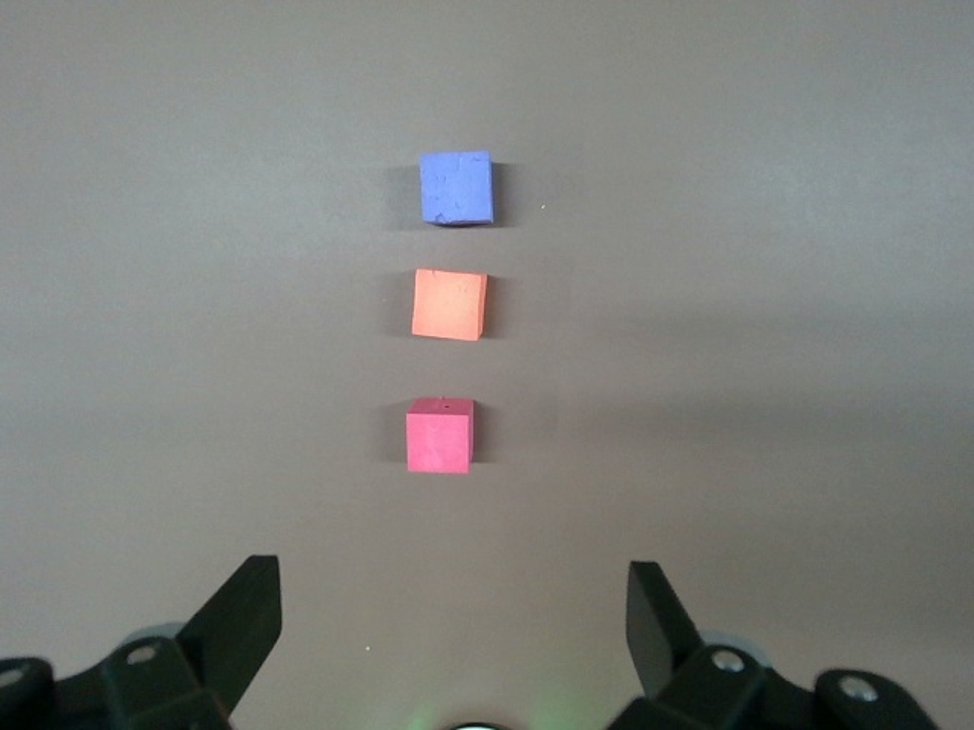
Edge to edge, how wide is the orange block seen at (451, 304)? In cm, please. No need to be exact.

Around 7 cm

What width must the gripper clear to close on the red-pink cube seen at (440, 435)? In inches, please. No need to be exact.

Around 3 in

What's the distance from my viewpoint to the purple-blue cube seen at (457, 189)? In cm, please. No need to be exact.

Around 52 cm

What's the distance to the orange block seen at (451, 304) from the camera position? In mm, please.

Around 539 mm

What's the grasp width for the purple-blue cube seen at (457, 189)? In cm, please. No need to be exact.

Around 6 cm

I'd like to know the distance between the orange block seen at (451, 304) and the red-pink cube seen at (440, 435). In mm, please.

Around 126 mm

